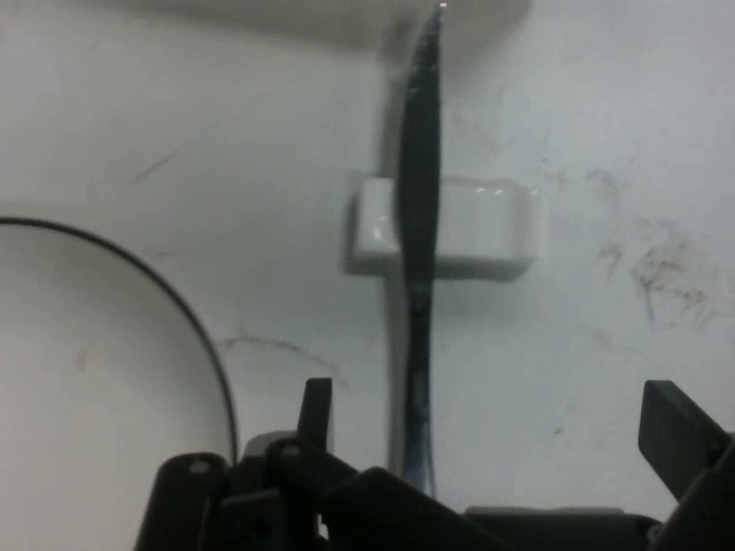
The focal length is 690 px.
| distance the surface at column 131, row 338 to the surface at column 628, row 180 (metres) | 0.22 |
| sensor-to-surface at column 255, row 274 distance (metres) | 0.29 |
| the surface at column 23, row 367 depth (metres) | 0.28 |
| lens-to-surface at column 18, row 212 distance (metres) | 0.29 |
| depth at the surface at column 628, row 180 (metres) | 0.30 |
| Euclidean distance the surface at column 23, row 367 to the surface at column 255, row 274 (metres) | 0.10 |
